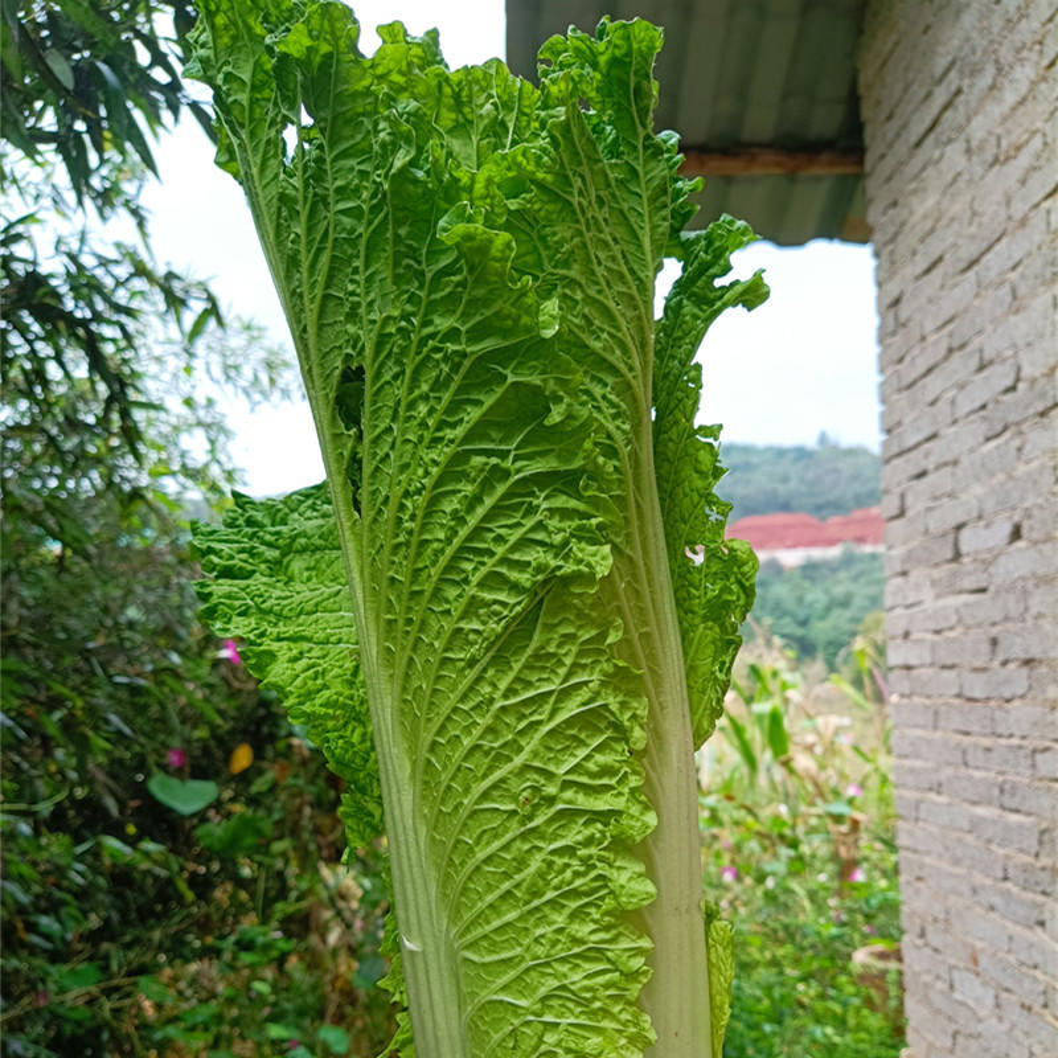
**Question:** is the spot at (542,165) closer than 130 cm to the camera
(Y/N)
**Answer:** N

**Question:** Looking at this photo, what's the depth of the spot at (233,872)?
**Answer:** ~532.5 cm

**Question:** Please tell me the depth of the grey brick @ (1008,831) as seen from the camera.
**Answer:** ~436.3 cm

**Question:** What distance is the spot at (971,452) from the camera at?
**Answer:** ~449.2 cm

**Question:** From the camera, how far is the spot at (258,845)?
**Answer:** ~536.3 cm

